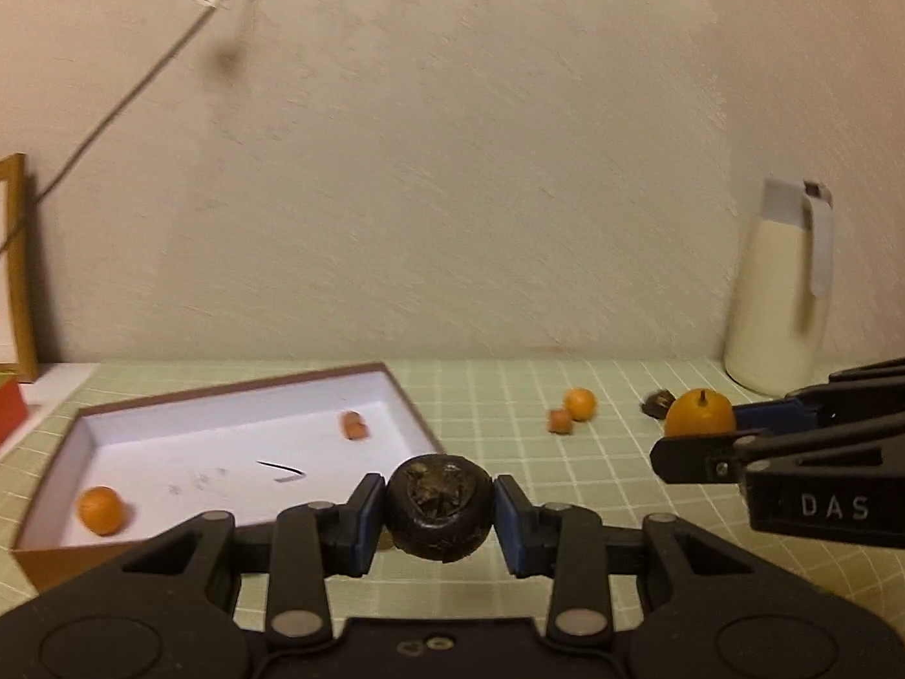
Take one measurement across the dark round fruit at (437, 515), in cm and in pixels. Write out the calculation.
Real size: about 3.2 cm
Edges: (432, 559), (445, 454)
Size in pixels = sqrt((445 - 432)^2 + (559 - 454)^2) = 106 px
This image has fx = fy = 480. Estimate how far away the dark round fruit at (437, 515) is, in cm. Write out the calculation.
Depth = focal length * real size / size in pixels = 480 * 3.2 / 106 = 14.5 cm
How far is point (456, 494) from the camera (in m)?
0.136
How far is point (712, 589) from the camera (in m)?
0.063
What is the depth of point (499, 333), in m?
0.615
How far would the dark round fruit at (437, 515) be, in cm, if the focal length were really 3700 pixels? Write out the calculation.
Depth = focal length * real size / size in pixels = 3700 * 3.2 / 106 = 111.7 cm
